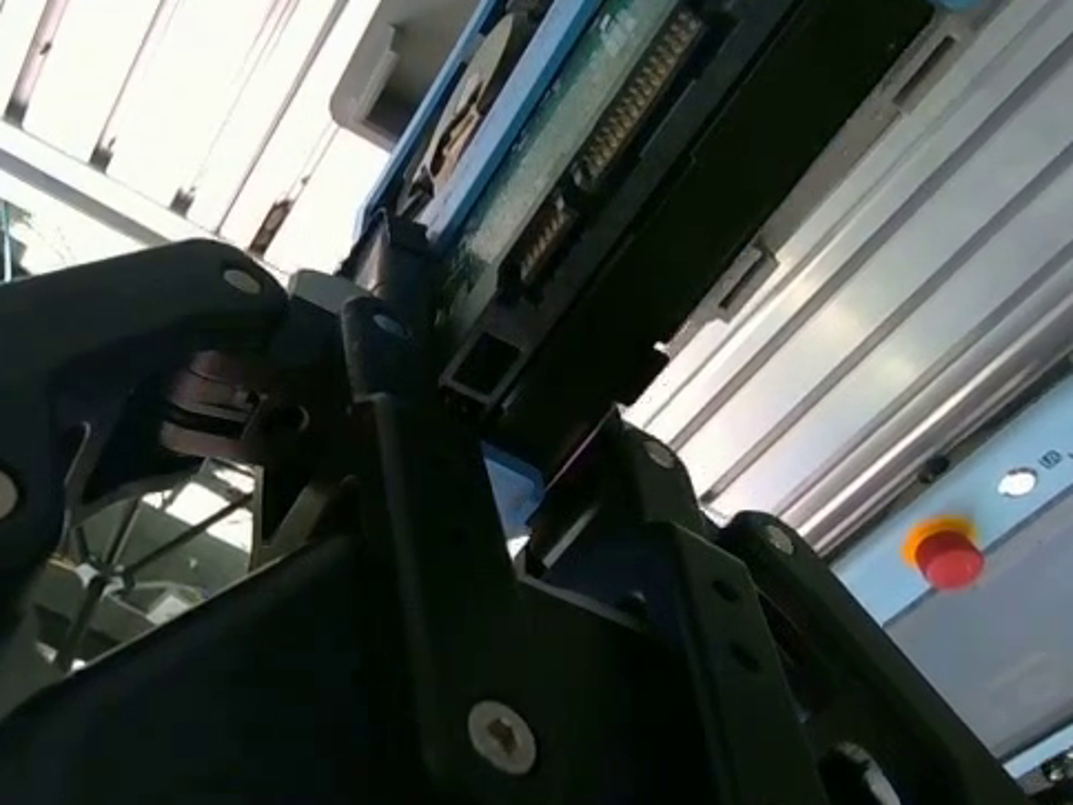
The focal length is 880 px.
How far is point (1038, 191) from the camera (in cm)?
39.2
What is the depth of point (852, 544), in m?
0.481
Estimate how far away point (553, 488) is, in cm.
13.0
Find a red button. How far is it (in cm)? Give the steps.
Position in the image: (949, 562)
Edge pixels: (926, 537), (973, 584)
Apparent span = sqrt((973 - 926)^2 + (584 - 537)^2) = 66 px
Real span ≈ 3.1 cm
Depth = focal length * real span / apparent span = 880 * 3.1 / 66 = 41.3 cm
